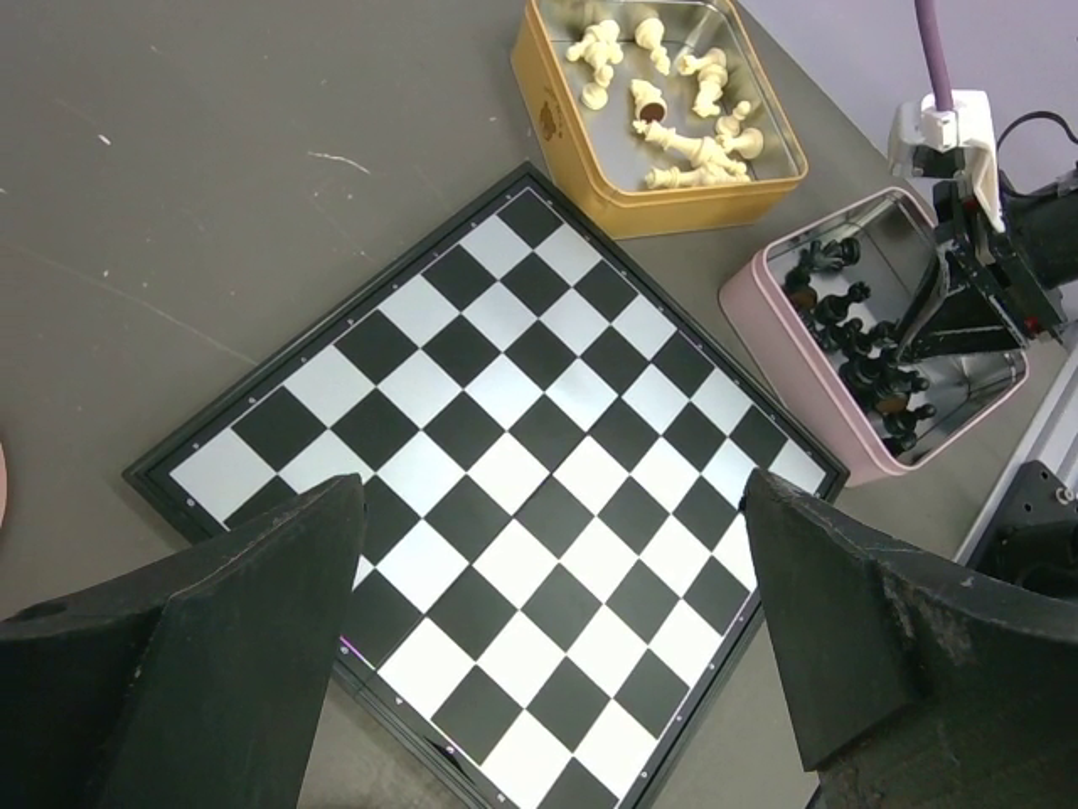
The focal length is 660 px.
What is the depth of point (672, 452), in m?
0.420
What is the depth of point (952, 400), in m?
0.537
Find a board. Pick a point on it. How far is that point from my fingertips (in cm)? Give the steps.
Where the fingertips would meet: pixel (552, 490), depth ≈ 14.9 cm
Board: pixel (504, 455), depth ≈ 38.4 cm
Forward = object depth - fingertip depth = 38.4 - 14.9 = 23.5 cm
Right of the fingertips ≈ -2.6 cm
Down from the fingertips ≈ 1.0 cm
Distance = √(forward² + right² + down²) = √(23.5² + (-2.6)² + 1.0²) = 23.7 cm
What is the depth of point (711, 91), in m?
0.543
